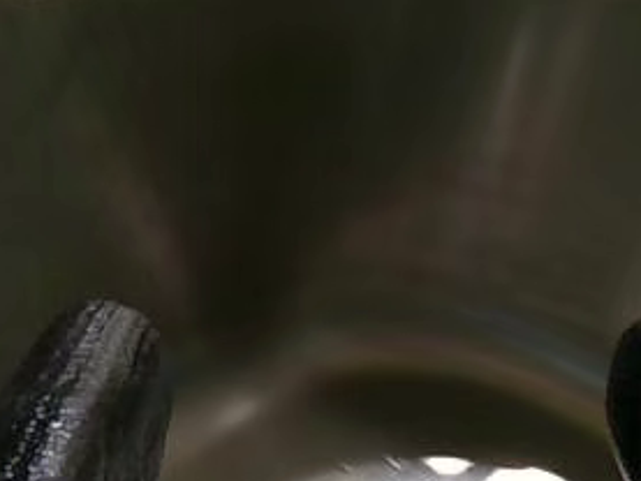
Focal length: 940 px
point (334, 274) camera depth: 0.44 metres
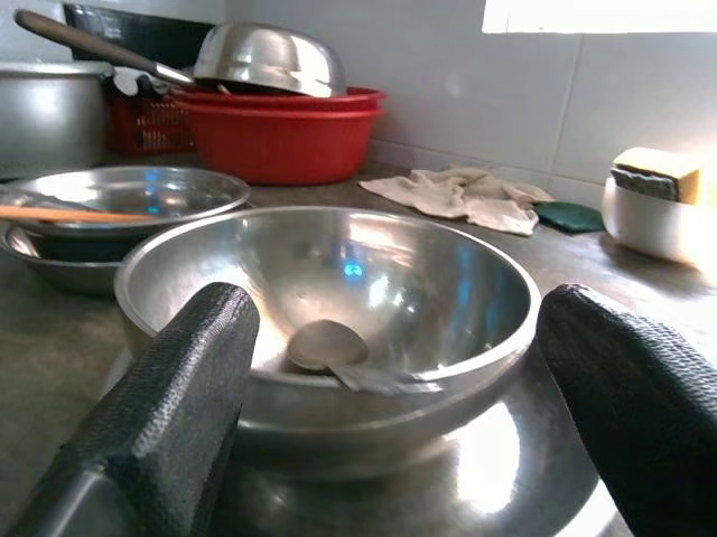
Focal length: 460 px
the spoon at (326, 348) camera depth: 0.21 metres
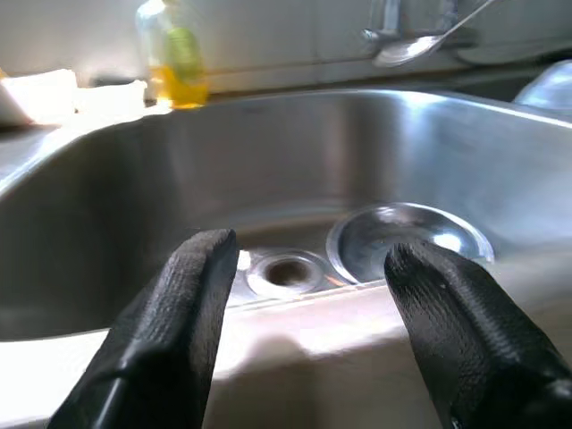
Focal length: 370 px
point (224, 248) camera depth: 0.09 metres
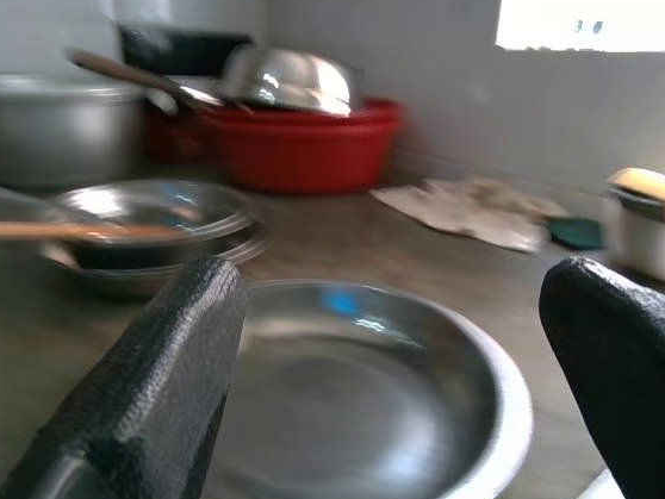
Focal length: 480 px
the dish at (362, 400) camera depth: 0.25 metres
